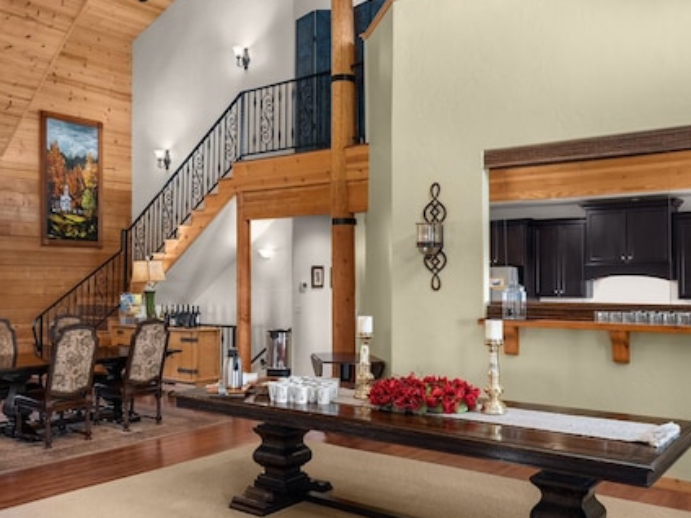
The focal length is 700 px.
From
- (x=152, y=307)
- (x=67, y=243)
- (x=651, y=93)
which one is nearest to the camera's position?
(x=651, y=93)

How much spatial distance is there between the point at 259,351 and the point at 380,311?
12.9 ft

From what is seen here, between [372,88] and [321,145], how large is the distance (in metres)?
2.69

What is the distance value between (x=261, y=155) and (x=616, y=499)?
7.31 metres

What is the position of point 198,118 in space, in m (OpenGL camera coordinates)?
(-2.45, 2.33, -11.51)

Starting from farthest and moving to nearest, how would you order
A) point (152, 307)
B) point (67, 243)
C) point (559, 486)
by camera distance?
point (67, 243) > point (152, 307) > point (559, 486)

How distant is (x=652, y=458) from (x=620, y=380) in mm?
2327

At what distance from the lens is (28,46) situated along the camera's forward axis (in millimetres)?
8323

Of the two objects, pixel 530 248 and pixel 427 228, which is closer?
pixel 427 228

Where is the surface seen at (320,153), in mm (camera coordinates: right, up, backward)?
(-304, 1232, -8258)

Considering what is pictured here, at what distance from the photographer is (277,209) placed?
8698 mm

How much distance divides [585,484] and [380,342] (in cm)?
358

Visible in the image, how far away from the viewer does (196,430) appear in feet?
22.1

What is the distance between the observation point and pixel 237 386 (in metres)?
4.48

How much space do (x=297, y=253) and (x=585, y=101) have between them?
5.68 m

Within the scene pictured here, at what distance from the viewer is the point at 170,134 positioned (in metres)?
11.7

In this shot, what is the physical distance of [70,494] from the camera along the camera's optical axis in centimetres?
463

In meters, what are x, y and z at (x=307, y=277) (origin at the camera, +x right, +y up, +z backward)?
(-0.57, -0.28, -10.30)

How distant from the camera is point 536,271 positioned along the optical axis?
8.39 metres

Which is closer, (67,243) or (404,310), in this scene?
(404,310)

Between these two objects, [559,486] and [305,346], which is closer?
[559,486]

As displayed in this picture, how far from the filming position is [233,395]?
4375 mm

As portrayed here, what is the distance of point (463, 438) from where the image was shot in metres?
3.39
